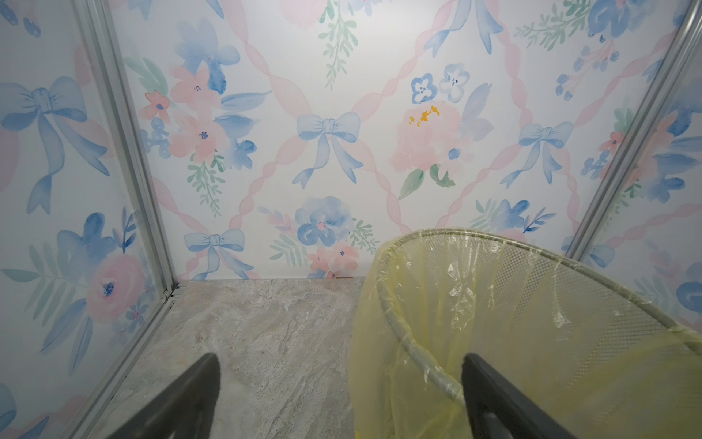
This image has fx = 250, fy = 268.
> What's the distance from my viewpoint to point (536, 177) in cm? Leave out the unit.
67.2
> What's the distance from my viewpoint to point (127, 236) in cm? Leave out the unit.
50.7
> What's the distance from my viewpoint to point (610, 413) in cm? Leave out the unit.
22.8
> What's the distance from my viewpoint to point (576, 288) in cm? Leave out the unit.
28.3
> What's the distance from my viewpoint to point (520, 42) in cm? Leave out the unit.
53.4
> What's the distance from my viewpoint to point (611, 115) in cm? Leave out the unit.
61.2
